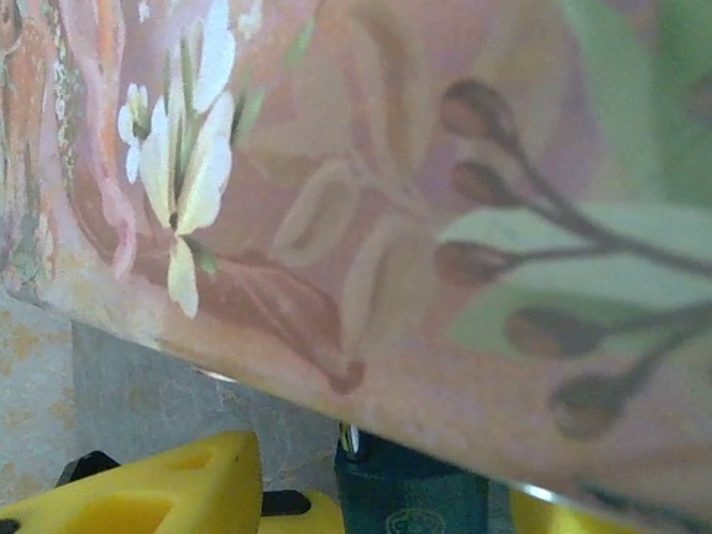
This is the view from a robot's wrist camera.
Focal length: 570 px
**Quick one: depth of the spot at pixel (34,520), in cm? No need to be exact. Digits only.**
7

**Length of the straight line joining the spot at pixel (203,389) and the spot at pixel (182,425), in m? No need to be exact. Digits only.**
0.04

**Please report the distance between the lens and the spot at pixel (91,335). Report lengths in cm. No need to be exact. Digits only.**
43

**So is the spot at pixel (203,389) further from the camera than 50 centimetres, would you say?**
no

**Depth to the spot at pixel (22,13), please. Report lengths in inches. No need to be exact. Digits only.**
5

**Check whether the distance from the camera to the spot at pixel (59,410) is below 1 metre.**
yes

